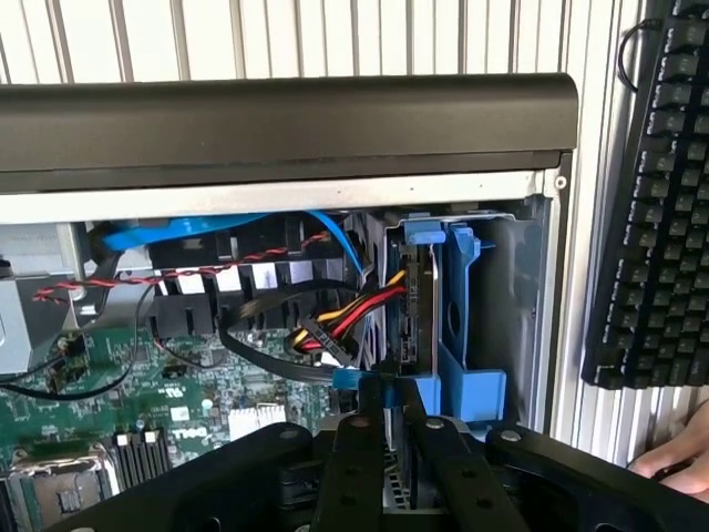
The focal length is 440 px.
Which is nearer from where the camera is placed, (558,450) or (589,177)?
(558,450)

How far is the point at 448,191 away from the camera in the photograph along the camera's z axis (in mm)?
172

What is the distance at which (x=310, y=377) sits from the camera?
0.168 meters

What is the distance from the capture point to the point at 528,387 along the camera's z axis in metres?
0.209

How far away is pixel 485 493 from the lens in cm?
7.6

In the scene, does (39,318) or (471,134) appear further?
(39,318)

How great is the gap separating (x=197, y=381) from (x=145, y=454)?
0.075 meters

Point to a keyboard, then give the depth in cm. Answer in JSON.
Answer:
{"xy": [653, 200], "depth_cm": 33.4}

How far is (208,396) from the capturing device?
13.61 inches

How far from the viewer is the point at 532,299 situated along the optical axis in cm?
20.7

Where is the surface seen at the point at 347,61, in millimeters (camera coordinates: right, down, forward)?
(-5, -153, 317)

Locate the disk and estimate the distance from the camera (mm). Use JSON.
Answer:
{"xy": [413, 310], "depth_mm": 202}

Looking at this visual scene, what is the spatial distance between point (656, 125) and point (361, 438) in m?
0.348

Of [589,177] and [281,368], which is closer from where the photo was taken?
[281,368]

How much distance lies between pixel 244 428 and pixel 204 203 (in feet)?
0.783

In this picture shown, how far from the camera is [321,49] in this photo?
1.028ft

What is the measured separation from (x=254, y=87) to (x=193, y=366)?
0.231 m

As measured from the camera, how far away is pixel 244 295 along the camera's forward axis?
0.824 ft

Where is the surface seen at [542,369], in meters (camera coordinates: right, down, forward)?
(0.086, 0.045, 0.199)

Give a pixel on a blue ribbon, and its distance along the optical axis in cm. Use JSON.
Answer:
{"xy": [186, 229], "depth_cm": 17.4}
